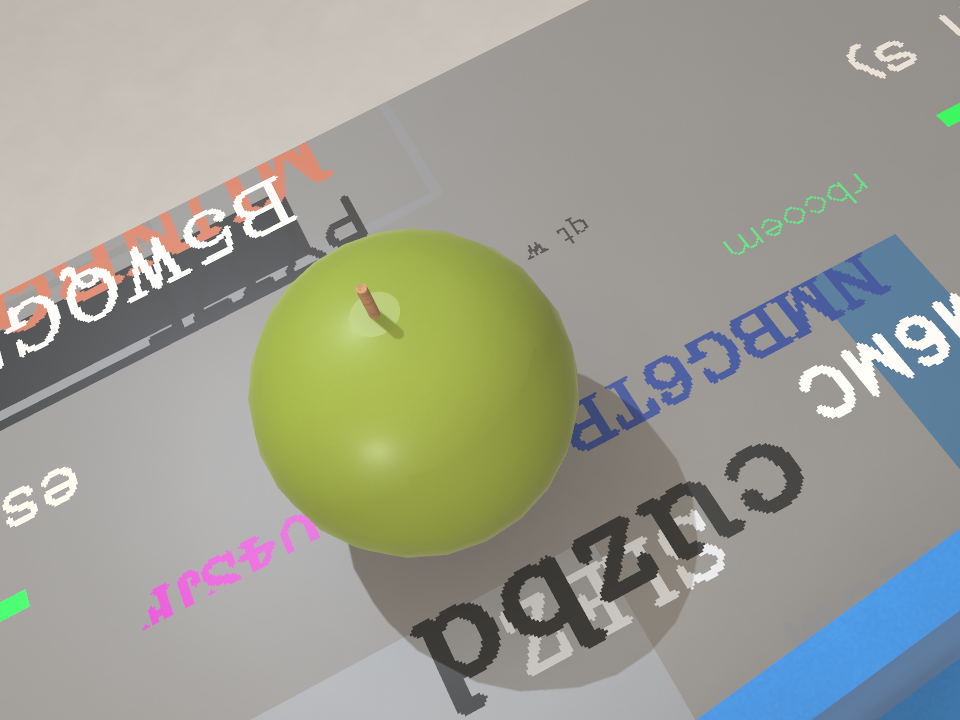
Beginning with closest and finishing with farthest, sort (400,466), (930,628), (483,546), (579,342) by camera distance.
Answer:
(930,628)
(400,466)
(483,546)
(579,342)

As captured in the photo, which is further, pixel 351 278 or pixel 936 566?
pixel 351 278

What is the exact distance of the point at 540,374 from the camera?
0.24 metres

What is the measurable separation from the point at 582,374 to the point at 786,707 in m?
0.14

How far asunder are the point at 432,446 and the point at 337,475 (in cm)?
2.2

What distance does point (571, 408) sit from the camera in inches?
9.98

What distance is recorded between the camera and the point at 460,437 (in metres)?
0.23

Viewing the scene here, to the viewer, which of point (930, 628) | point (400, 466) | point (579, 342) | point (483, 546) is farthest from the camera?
point (579, 342)

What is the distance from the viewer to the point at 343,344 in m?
0.23

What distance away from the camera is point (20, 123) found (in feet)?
5.00

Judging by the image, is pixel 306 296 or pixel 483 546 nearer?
pixel 306 296

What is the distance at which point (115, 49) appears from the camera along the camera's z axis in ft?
5.12

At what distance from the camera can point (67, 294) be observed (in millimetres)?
352

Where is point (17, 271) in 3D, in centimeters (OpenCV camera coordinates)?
(-58.9, -11.3, 138.8)

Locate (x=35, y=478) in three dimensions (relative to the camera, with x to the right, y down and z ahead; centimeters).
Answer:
(-13.0, 3.5, 31.9)

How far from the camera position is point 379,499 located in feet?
0.77

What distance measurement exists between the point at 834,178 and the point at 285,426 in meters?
0.18

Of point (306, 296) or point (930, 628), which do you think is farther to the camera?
point (306, 296)

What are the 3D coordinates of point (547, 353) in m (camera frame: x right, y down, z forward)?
(0.015, -0.001, 0.244)

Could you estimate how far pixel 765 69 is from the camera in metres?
0.34

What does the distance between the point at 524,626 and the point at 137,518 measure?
11.5cm

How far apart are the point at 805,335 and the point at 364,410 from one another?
13.1 cm

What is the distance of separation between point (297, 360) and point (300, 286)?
0.02 metres
